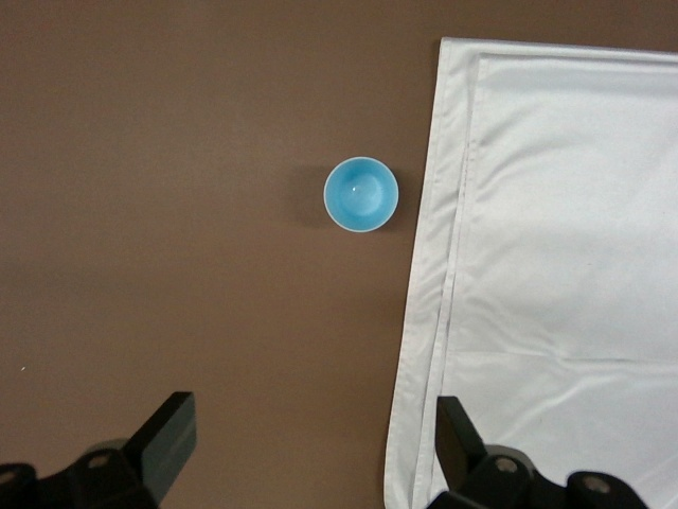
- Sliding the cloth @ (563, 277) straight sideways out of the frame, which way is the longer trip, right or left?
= left
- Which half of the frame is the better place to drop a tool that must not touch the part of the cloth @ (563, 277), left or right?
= left
